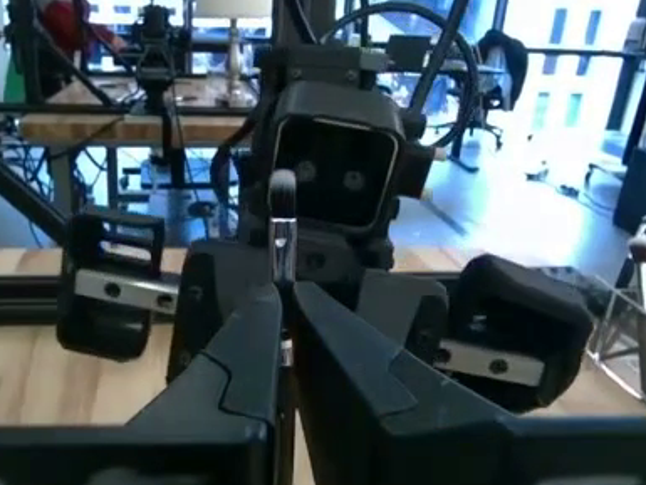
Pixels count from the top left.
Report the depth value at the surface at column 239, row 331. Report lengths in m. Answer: Looks like 0.08 m.
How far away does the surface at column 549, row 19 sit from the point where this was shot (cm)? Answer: It's about 476 cm away.
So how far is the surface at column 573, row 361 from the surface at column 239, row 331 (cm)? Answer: 15 cm or so.
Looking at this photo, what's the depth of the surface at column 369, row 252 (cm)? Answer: Roughly 21 cm from the viewpoint.
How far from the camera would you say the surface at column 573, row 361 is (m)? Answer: About 0.20 m from the camera.
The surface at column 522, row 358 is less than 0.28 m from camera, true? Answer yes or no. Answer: yes
